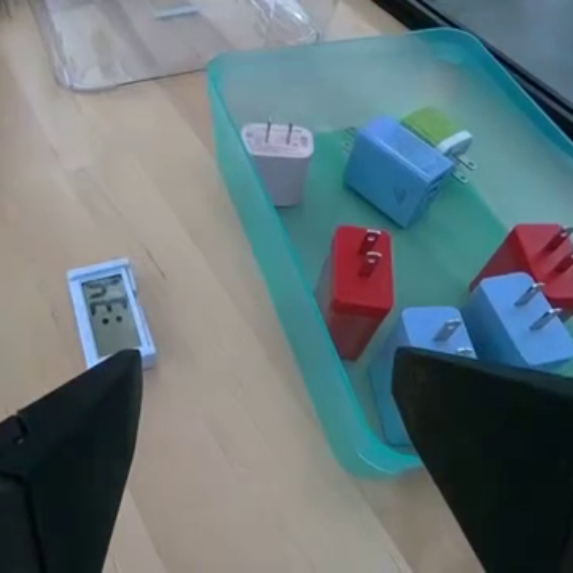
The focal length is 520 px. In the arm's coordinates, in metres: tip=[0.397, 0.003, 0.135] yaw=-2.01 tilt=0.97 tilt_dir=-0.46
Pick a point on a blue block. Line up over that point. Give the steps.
Blue block: at (398, 169)
Spot straight below the gripper: (241, 517)
Gap right in the picture: about 0.094 m
Gap up in the picture: about 0.185 m
Picture right, in the arm's axes = (cos(yaw), sin(yaw)) = (cos(-2.01), sin(-2.01)) = (-0.425, -0.905)
Picture up, in the arm's axes = (-sin(yaw), cos(yaw)) = (0.905, -0.425)
Move = gap right * picture right + gap up * picture up = 0.094 * (-0.425, -0.905) + 0.185 * (0.905, -0.425) = (0.127, -0.164) m
Goal = tip + move = (0.397, 0.003) + (0.127, -0.164) = (0.524, -0.161) m
Distance to move = sqrt(0.127^2 + (-0.164)^2) = 0.207 m
Already lined up (within 0.02 m)? 0.207 >= 0.02, so no
